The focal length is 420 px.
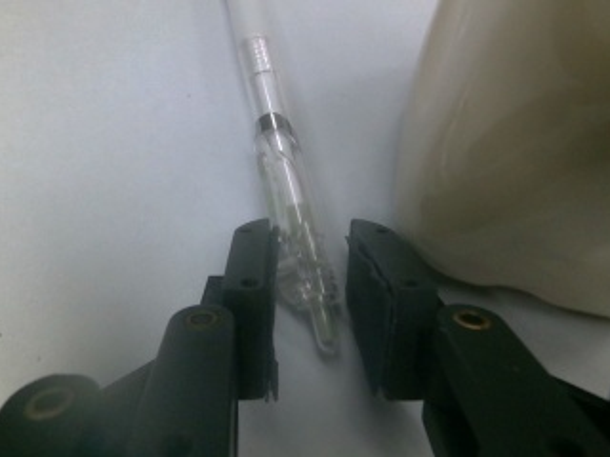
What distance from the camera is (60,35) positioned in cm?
13.7

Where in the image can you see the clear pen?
[290, 204]

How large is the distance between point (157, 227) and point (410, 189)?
69mm

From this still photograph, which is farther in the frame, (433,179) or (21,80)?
(21,80)

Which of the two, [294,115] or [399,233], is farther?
[294,115]

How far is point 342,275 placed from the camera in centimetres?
9.4

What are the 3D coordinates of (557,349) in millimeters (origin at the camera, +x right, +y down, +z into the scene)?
(64, 31, 110)

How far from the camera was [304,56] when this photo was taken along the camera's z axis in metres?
0.138

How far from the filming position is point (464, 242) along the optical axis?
3.46 inches

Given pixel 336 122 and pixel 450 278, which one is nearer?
pixel 450 278

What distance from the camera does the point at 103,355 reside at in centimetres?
10.3

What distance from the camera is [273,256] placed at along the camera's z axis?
0.289 feet

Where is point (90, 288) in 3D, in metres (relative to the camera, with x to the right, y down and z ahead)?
(-0.058, 0.016, 0.108)

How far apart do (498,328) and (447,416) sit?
0.052 feet

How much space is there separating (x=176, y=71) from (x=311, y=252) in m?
0.083

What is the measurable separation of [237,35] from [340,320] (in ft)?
0.340

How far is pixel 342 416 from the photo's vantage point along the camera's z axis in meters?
0.101

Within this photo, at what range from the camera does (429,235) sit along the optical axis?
0.274 ft
